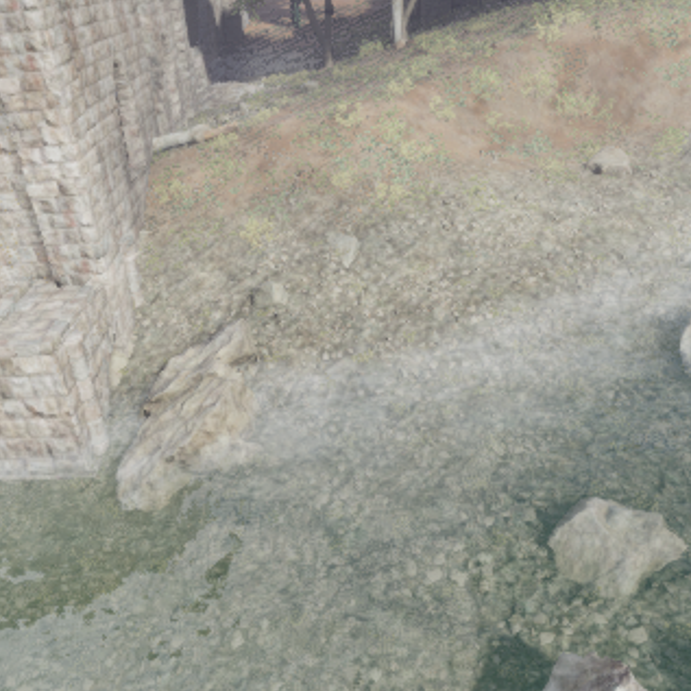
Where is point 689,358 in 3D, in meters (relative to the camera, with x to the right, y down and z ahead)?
(6.84, 0.34, 15.17)

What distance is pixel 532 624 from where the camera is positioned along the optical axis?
34.9 ft

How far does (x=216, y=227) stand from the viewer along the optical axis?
19.8 meters

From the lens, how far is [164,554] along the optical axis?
1239 cm

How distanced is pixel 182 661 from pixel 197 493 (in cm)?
360

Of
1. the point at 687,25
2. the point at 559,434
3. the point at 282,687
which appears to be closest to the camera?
the point at 282,687

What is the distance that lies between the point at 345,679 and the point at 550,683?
2857mm

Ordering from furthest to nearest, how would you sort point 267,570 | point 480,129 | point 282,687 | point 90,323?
point 480,129
point 90,323
point 267,570
point 282,687

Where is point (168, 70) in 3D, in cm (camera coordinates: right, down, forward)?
(-689, -1041, 2680)

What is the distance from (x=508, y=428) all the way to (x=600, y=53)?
15.7m

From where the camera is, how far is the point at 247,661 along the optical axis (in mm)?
10504

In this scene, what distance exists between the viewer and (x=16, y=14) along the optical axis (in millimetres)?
13372

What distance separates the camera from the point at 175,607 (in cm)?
1147

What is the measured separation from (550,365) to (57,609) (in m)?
11.1

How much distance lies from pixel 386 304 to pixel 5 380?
8.99 m

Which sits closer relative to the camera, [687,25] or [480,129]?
[480,129]

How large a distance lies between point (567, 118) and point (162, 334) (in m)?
15.0

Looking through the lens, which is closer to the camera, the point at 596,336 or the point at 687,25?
the point at 596,336

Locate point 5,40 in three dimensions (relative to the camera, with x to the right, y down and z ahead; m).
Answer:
(-6.80, -6.03, 13.54)

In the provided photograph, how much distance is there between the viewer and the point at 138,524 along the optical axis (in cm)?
1306

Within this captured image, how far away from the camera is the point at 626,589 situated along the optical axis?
36.4 feet

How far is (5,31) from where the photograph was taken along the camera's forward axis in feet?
44.2
